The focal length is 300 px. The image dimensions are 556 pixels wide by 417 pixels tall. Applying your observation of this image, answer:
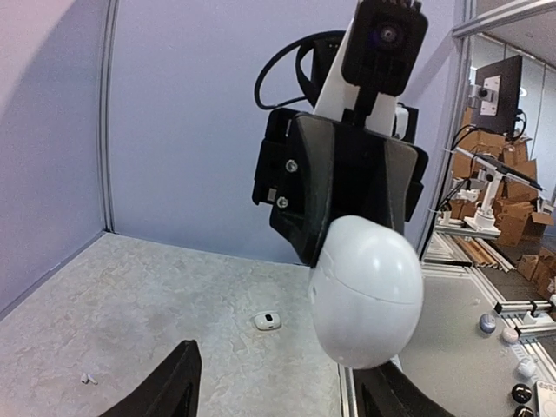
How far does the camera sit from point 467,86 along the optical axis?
0.656 meters

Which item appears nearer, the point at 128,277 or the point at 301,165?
the point at 301,165

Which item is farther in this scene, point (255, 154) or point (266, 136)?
point (255, 154)

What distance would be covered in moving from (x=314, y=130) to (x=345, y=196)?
5.1 centimetres

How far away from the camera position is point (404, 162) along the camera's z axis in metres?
0.139

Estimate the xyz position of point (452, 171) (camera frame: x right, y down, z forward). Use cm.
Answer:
(50.5, -9.5, 74.2)

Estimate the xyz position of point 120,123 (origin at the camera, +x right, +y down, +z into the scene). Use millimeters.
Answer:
(-478, -249, 805)

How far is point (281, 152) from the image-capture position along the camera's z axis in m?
0.172

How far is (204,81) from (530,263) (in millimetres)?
3417

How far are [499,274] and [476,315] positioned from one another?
2.508m

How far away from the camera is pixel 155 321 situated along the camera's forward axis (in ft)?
1.774

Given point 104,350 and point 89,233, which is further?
point 89,233

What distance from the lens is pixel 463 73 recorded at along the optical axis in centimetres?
64.5

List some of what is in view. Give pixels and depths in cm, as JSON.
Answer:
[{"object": "white case", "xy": [268, 321], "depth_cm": 57.0}]

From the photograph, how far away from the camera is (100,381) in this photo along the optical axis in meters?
0.375

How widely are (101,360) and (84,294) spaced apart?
211 millimetres

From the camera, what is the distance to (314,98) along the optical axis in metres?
0.214

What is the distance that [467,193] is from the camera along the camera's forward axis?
3.822 ft
